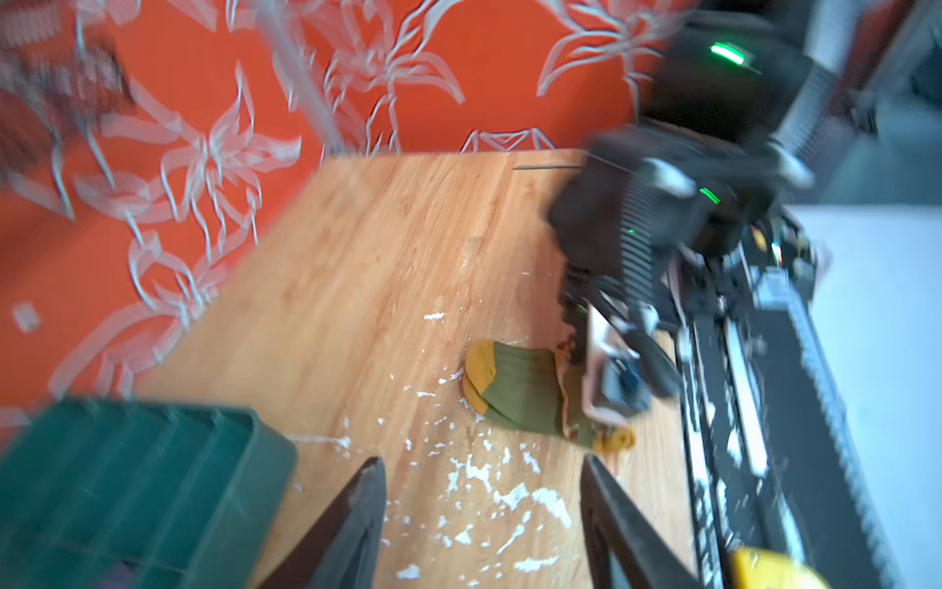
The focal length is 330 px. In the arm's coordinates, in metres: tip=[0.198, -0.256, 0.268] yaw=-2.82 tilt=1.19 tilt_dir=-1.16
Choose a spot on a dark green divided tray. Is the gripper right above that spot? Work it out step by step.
Dark green divided tray: pixel (142, 492)
Where the gripper would land: (534, 551)
Error right in the picture ≈ -0.364 m
Error up in the picture ≈ 0.046 m
Picture right, in the arm's axes = (cos(yaw), sin(yaw)) = (cos(-2.82), sin(-2.82)) = (-0.949, -0.316)
Picture up, in the arm's axes = (-sin(yaw), cos(yaw)) = (0.316, -0.949)
Move = error right × picture right + error up × picture up = -0.364 × (-0.949, -0.316) + 0.046 × (0.316, -0.949) = (0.360, 0.071) m
Goal = tip + move = (0.198, -0.256) + (0.360, 0.071) = (0.558, -0.185) m
Distance to move = √(0.360² + 0.071²) = 0.367 m
Lined up (within 0.02 m)? 0.367 ≥ 0.02, so no
